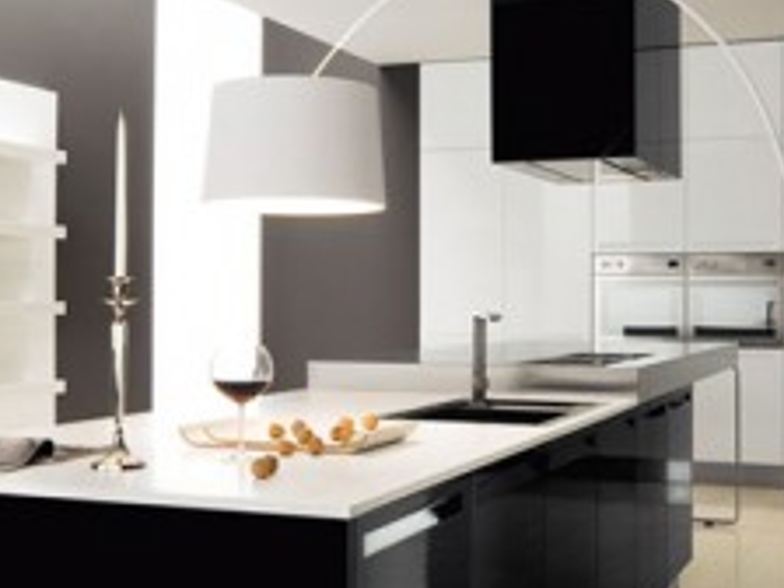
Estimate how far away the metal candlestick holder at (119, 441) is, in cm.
238.1
